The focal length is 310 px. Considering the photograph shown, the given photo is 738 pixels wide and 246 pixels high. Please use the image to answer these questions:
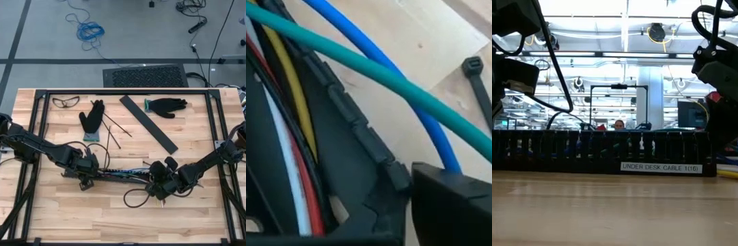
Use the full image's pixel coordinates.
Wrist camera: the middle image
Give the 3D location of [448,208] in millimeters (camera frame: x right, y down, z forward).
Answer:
(18, 20, 71)

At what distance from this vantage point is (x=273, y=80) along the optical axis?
0.147 metres

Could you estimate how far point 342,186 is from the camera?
129 mm

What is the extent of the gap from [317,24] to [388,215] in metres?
0.121

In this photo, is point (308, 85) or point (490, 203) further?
point (308, 85)

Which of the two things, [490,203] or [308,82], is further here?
[308,82]

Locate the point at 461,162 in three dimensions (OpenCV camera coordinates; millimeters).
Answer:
(38, 16, 126)

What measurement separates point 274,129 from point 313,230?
4.8 centimetres

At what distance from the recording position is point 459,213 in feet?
0.213

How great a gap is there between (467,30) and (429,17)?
0.020 meters

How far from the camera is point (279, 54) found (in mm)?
147

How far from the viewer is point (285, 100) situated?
0.144 m

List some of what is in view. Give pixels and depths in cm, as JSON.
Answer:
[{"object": "black ziptie", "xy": [488, 111], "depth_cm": 13.1}]

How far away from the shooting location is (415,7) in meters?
0.156

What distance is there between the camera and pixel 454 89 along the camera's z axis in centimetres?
13.7

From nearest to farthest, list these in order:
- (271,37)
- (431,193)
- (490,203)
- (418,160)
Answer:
1. (490,203)
2. (431,193)
3. (418,160)
4. (271,37)

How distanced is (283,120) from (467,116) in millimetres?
81

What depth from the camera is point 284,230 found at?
128 mm
